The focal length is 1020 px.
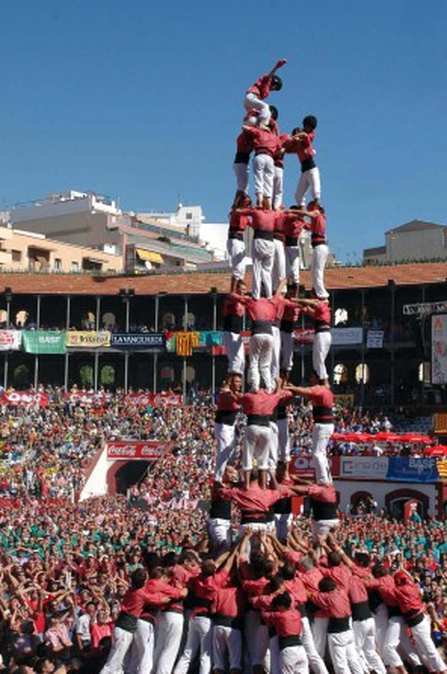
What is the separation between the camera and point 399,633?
1360 cm

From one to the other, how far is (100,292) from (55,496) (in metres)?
17.0

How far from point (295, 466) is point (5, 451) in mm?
15776

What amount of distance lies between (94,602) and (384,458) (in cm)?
1960

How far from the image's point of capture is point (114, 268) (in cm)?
7308

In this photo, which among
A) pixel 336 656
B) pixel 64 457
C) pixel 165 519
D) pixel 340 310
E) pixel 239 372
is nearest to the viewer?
pixel 336 656

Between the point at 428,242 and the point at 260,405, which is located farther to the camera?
the point at 428,242

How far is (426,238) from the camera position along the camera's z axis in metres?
67.8

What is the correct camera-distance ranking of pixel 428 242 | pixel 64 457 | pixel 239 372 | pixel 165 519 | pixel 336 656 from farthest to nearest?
pixel 428 242, pixel 64 457, pixel 165 519, pixel 239 372, pixel 336 656

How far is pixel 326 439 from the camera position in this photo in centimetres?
1610

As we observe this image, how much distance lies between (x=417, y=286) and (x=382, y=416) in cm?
663

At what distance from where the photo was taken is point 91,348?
51.8 m

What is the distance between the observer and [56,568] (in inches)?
764

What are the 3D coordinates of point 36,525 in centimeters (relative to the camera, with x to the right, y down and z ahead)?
(-518, 522, 2846)

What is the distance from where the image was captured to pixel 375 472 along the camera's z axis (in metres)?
34.3

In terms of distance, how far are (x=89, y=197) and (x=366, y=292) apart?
35.1 meters

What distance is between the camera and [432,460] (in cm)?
3266

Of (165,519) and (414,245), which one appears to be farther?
(414,245)

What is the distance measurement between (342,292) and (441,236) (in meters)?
19.7

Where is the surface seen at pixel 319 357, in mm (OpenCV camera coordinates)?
(1525, 324, 16218)

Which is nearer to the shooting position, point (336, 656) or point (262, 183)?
point (336, 656)

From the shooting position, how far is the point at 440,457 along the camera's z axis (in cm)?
3296

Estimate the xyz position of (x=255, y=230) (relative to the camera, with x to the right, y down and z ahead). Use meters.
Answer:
(0.49, -1.61, 15.46)
